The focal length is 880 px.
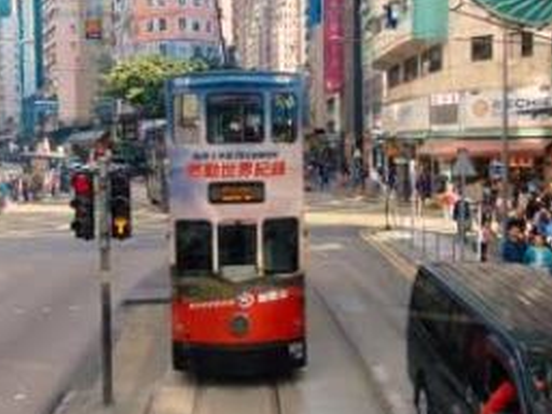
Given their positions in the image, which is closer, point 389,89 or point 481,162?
point 481,162

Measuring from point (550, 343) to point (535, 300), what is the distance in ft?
4.52

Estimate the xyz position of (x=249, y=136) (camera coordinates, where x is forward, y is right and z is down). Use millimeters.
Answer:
(12145, -377, -974)

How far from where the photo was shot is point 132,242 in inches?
1258

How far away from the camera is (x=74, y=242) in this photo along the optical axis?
31.9 m

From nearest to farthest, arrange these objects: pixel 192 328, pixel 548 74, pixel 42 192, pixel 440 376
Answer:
pixel 440 376 < pixel 192 328 < pixel 548 74 < pixel 42 192

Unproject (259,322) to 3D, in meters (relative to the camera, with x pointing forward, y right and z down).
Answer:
(12.20, -0.23, 1.59)

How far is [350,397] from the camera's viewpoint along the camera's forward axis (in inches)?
473

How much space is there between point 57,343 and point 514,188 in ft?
91.8

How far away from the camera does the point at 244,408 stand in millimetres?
11629

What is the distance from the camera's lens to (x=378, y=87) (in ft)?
224

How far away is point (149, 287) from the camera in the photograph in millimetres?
21738

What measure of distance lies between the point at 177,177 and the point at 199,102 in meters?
1.08

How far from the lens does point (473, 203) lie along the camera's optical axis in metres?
34.5

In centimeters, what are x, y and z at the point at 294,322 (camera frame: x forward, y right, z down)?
(1246, 25, 162)

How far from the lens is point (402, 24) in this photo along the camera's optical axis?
4791 centimetres

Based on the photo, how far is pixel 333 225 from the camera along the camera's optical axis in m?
36.0

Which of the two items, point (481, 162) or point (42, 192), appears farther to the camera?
point (42, 192)

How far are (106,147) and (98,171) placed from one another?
0.45 m

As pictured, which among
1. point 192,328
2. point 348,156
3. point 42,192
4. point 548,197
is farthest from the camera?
point 348,156

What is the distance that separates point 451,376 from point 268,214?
4.10 meters

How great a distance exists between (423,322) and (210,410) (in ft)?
10.2

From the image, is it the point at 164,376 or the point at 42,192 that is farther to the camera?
the point at 42,192
